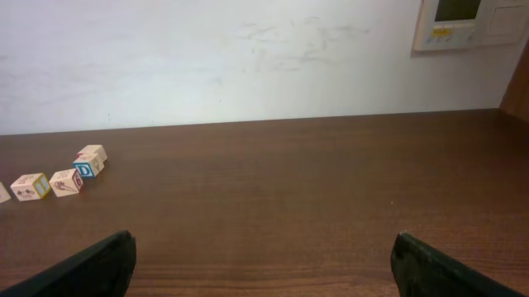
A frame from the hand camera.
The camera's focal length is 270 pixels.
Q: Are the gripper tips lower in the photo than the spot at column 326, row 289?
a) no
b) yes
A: a
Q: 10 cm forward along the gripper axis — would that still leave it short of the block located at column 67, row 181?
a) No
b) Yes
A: b
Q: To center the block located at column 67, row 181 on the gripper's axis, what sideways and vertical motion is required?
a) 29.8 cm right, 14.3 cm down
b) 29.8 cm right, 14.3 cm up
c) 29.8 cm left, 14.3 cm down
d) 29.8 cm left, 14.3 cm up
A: c
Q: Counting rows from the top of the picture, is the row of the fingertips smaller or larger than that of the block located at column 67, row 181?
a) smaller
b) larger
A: b
